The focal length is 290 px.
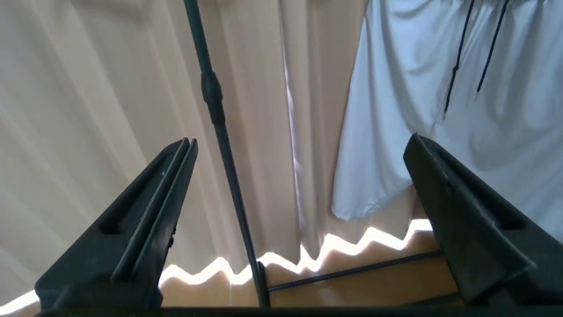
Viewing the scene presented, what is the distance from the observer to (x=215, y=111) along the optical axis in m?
0.509

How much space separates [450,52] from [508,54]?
9.0cm

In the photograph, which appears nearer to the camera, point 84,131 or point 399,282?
point 84,131

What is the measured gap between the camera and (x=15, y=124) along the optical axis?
0.645 metres

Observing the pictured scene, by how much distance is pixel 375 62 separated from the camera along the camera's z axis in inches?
25.08

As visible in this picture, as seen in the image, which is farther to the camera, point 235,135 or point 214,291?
point 214,291

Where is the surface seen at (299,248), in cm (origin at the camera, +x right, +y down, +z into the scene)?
(8.0, 33.6, 105.4)

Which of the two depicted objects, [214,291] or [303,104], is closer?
[303,104]

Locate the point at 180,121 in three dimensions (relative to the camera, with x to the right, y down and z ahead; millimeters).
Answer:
(-242, -93, 709)

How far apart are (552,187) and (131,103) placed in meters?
0.905

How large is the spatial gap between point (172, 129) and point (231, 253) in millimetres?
514

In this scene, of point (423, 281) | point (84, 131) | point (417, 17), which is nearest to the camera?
point (417, 17)

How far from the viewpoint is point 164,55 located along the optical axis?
609 mm

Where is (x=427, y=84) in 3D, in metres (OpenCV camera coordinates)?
(0.322, -0.157, 0.605)

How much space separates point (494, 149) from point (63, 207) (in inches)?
43.98

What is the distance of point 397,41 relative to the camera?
0.590 meters

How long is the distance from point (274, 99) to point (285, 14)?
196 millimetres

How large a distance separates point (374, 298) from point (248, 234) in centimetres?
55.1

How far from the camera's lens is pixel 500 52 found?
19.84 inches

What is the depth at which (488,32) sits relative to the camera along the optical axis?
1.620 feet

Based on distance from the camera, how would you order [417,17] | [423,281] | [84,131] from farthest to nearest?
[423,281] → [84,131] → [417,17]

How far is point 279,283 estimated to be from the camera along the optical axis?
41.36 inches

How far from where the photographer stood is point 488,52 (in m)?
0.511
